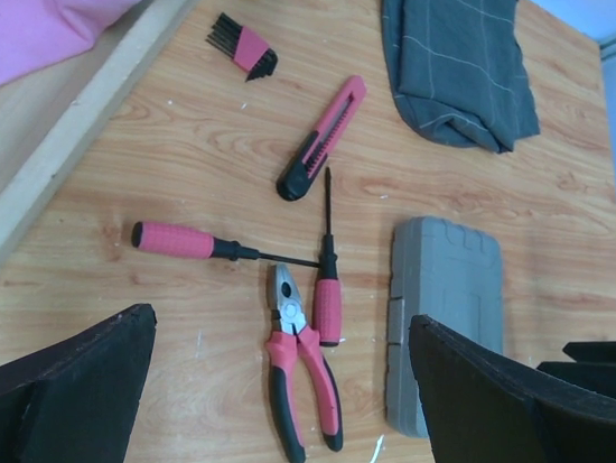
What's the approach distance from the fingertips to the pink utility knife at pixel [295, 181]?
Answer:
20.6 cm.
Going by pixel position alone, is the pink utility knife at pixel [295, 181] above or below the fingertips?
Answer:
Above.
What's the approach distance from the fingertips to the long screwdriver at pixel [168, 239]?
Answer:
12.2 cm.
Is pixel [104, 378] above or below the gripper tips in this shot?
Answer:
Below.
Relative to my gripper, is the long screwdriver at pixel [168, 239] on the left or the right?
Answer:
Left.
